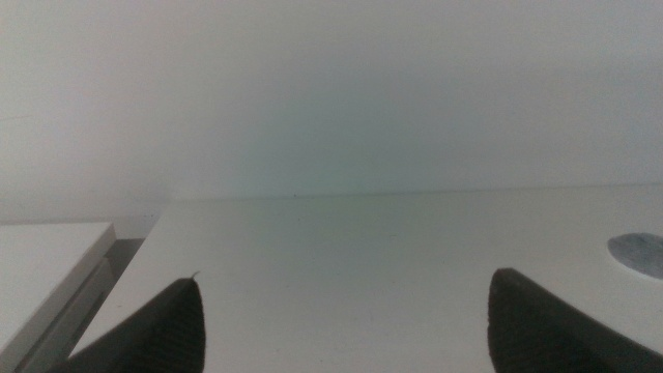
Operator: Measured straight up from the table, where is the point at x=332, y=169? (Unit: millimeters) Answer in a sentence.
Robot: It's 37 millimeters up.
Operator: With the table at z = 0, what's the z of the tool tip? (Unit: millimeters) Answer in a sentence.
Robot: I'd estimate 197 millimeters.
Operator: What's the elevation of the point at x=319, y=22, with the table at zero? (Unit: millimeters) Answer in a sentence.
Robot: It's 229 millimeters up.
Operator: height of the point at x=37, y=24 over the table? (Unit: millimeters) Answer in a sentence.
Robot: It's 240 millimeters up.
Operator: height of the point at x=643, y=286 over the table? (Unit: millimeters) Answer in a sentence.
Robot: Its height is 0 millimeters.
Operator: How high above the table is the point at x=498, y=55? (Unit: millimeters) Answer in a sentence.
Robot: It's 181 millimeters up.
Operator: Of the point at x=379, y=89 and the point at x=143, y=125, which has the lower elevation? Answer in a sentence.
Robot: It's the point at x=143, y=125.
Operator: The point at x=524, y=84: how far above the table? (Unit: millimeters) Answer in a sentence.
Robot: Its height is 144 millimeters.
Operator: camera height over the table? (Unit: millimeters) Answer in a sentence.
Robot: It's 271 millimeters up.
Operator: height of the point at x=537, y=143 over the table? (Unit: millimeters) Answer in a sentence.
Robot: Its height is 62 millimeters.
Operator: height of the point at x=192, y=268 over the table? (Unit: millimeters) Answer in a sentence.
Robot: Its height is 0 millimeters.
